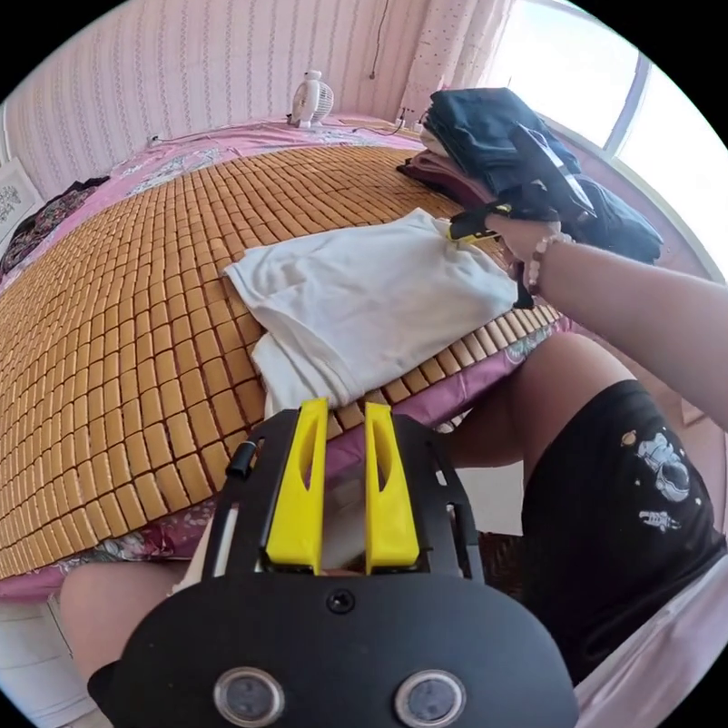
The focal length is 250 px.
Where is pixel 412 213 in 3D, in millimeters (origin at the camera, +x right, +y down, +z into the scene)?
(78, -242, 372)

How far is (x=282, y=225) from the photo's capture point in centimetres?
35.9

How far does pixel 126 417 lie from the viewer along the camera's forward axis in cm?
17.3

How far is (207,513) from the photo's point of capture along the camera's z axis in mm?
170

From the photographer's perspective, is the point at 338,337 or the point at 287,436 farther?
the point at 338,337

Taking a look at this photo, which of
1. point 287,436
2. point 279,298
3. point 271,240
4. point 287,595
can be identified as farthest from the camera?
point 271,240

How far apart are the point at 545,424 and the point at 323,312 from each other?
26.9cm

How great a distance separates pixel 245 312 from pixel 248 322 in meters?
0.015

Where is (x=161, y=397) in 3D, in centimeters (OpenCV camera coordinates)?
(-19.0, 2.5, 19.1)

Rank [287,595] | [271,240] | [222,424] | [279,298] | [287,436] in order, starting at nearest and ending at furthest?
[287,595], [287,436], [222,424], [279,298], [271,240]

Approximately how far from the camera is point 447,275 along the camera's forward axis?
0.963 ft

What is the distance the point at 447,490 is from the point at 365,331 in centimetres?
19.1

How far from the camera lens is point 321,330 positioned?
0.242 metres

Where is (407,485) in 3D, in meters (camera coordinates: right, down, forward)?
(0.014, 0.038, 0.075)

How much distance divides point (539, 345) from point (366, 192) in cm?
41.7

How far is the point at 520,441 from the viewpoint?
29.2 cm

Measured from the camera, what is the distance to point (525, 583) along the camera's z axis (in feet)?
0.503

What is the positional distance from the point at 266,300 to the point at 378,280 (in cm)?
12.5

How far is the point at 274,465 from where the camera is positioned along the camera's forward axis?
0.256 feet

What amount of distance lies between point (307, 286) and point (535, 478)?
0.316m

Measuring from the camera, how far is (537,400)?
267mm

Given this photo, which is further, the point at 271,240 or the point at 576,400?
the point at 271,240
